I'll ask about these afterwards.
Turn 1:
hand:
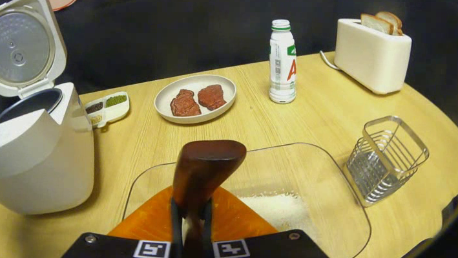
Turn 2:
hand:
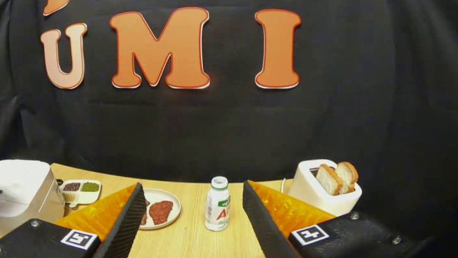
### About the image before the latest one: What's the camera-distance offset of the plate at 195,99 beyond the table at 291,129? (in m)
0.123 m

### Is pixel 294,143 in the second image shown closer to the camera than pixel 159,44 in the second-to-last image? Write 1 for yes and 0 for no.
0

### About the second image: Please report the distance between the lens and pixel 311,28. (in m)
0.628 m

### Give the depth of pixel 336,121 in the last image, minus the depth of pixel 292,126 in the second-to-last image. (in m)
0.346 m

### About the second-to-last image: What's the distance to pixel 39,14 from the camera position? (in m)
0.213 m

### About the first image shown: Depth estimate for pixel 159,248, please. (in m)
0.070 m

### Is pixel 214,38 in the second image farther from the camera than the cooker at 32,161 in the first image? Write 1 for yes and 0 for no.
1

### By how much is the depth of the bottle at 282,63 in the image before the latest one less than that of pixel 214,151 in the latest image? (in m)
0.388 m

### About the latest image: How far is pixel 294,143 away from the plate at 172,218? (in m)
0.519 m

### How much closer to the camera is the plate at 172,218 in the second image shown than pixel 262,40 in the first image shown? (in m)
0.155 m

